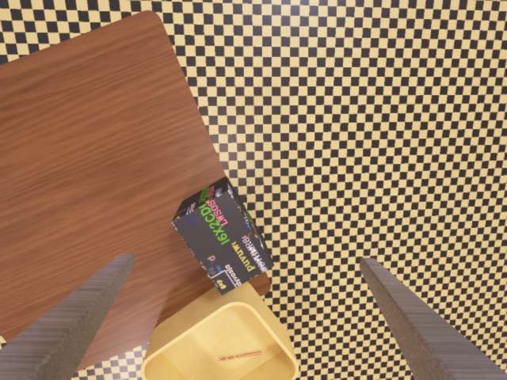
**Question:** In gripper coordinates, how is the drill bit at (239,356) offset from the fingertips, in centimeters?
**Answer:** 1.4 cm to the left / 23.8 cm down / 13.7 cm forward

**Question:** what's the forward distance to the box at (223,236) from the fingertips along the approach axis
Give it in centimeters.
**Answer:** 10.0 cm

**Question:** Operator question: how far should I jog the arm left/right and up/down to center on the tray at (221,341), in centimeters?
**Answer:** 3.5 cm to the left / 21.6 cm down

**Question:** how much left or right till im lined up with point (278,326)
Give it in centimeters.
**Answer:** 3.2 cm to the right

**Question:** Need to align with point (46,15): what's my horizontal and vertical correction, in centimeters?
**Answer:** 18.1 cm to the left / 13.2 cm up

